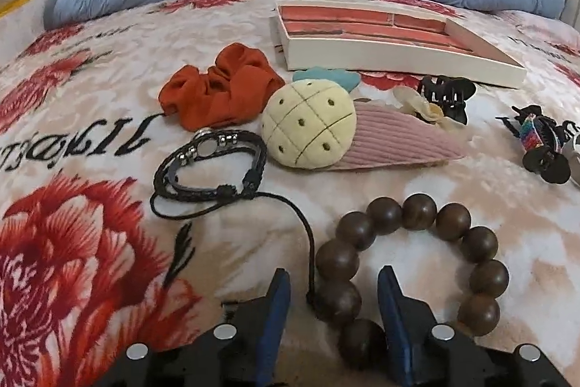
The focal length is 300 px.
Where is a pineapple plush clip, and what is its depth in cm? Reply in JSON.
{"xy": [309, 125], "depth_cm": 15.5}
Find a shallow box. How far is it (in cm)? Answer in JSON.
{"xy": [400, 62], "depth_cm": 29.1}
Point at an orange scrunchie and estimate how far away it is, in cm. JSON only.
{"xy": [221, 87], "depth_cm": 21.0}
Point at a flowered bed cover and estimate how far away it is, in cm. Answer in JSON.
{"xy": [549, 282], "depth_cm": 12.3}
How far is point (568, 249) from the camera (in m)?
0.138
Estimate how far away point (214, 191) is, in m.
0.152
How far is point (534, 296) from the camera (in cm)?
11.8
